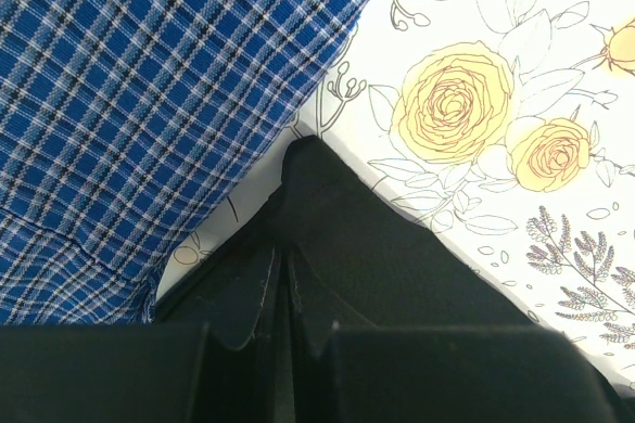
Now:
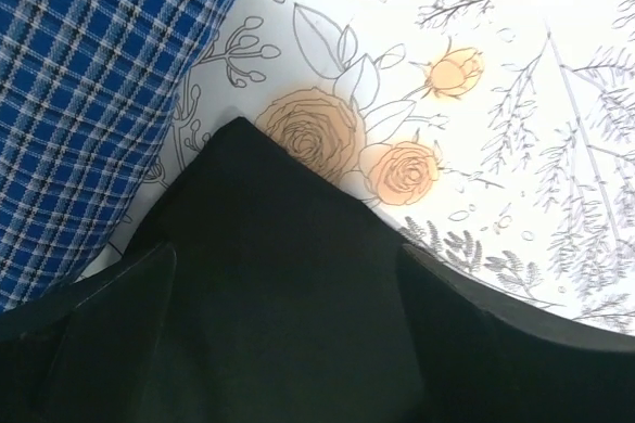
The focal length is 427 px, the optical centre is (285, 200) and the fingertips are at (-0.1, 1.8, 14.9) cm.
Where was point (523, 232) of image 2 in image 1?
out of view
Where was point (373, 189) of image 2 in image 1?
[514, 168]
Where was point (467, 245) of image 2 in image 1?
[598, 250]
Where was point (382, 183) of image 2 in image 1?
[524, 163]
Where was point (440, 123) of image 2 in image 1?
[605, 101]
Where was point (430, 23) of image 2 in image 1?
out of view
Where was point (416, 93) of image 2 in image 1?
[587, 63]
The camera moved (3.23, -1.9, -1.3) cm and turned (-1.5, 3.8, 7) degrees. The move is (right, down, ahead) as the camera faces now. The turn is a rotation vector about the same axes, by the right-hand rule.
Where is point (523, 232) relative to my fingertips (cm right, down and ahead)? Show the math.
Match in image 1: out of view, so can't triangulate
Depth ≈ 18.6 cm
Right of the camera = (x − centre x) × depth ÷ focal length = (523 − 285) × 18.6 ÷ 427 = 10.4 cm
Down from the camera = (y − centre y) × depth ÷ focal length = (232 − 200) × 18.6 ÷ 427 = 1.4 cm
Offset = (right, down, depth) − fingertips = (10.4, 1.4, 18.6) − (-0.1, 1.8, 14.9) = (10.5, -0.4, 3.7) cm
Is that point where the fingertips would close? no
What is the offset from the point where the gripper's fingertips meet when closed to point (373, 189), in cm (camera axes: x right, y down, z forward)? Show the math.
Match in image 1: (514, 168)
Lens distortion: small
Without the rotation = (514, 168) rotated by (1.5, -3.8, -7) degrees = (473, 133)
Parallax in x = 473 − 373 = 100 px
Pixels from centre = 473 − 285 = 188 px
Depth = (focal length × move right − pixels from centre × move ahead) ÷ parallax = (427 × 3.23 − 188 × (-1.3)) ÷ 100 = (1379.21 − (-244.4)) ÷ 100 = 1623.61 ÷ 100 = 16.2 cm
Right of the camera = (x − centre x) × depth ÷ focal length = (373 − 285) × 16.2 ÷ 427 = 3.3 cm
Down from the camera = (y − centre y) × depth ÷ focal length = (189 − 200) × 16.2 ÷ 427 = -0.4 cm
Offset = (right, down, depth) − fingertips = (3.3, -0.4, 16.2) − (-0.1, 1.8, 14.9) = (3.4, -2.2, 1.3) cm
Is that point where the fingertips would close? no
